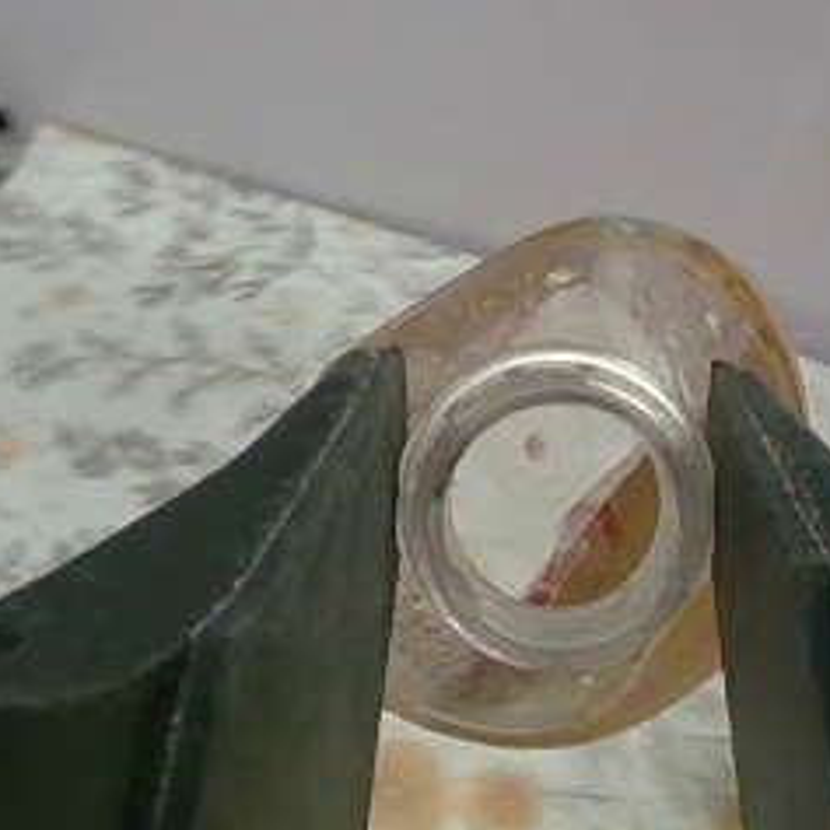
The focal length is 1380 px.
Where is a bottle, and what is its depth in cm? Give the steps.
Position in the image: (579, 337)
Edge pixels: (575, 223), (609, 733)
Span in pixels = sqrt((609 - 575)^2 + (733 - 223)^2) = 511 px
Actual span: about 6.0 cm
Depth = focal length * actual span / span in pixels = 1380 * 6.0 / 511 = 16.2 cm
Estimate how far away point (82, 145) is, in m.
0.65
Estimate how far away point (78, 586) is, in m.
0.09
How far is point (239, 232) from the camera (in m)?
0.64
